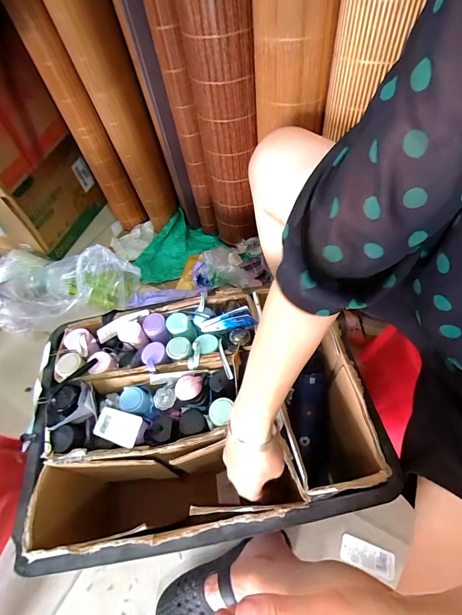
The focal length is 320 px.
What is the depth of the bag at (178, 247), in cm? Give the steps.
Endpoints: (200, 229), (152, 283)
Physical size ≈ 23.0 cm
Apparent size = √((200 - 152)² + (283 - 229)²) = 72 px
Distance from the camera = focal length × physical size / apparent size = 320 × 23.0 / 72 = 102.2 cm
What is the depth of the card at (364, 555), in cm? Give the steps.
Endpoints: (340, 545), (395, 570)
Physical size ≈ 11.0 cm
Apparent size = √((395 - 340)² + (570 - 545)²) = 60 px
Distance from the camera = focal length × physical size / apparent size = 320 × 11.0 / 60 = 58.7 cm
